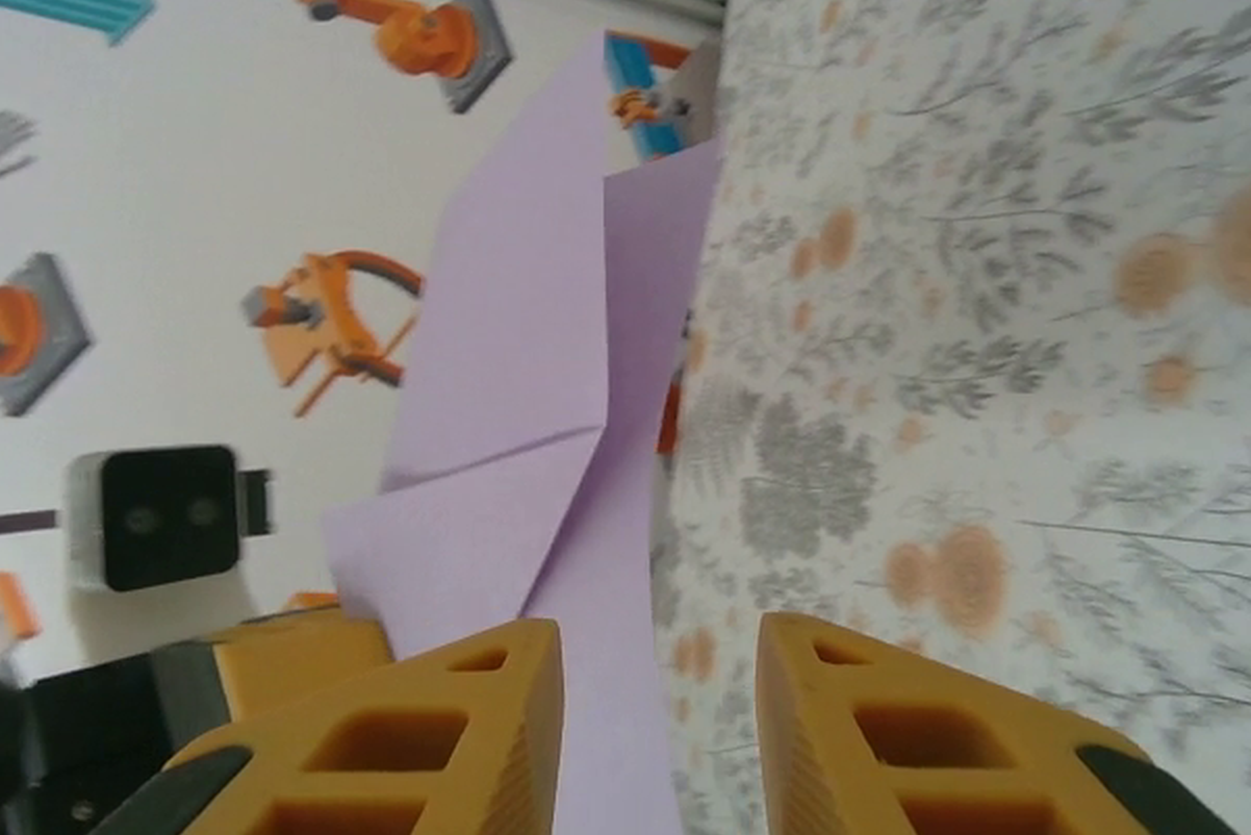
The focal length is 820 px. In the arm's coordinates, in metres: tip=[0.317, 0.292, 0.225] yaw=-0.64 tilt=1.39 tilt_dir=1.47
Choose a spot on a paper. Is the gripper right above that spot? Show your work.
Paper: pixel (513, 515)
Where the gripper would land: right of the picture
Offset right in the picture ≈ -0.074 m
Offset up in the picture ≈ 0.043 m
Picture right, in the arm's axes = (cos(yaw), sin(yaw)) = (cos(-0.64), sin(-0.64)) = (0.802, -0.597)
Picture up, in the arm's axes = (-sin(yaw), cos(yaw)) = (0.597, 0.802)
Move = offset right * picture right + offset up * picture up = -0.074 * (0.802, -0.597) + 0.043 * (0.597, 0.802) = (-0.034, 0.079) m
Target = tip + move = (0.317, 0.292) + (-0.034, 0.079) = (0.283, 0.371) m
Length of the move = sqrt((-0.034)^2 + 0.079^2) = 0.086 m
Lined up (within 0.02 m)? 0.086 >= 0.02, so no
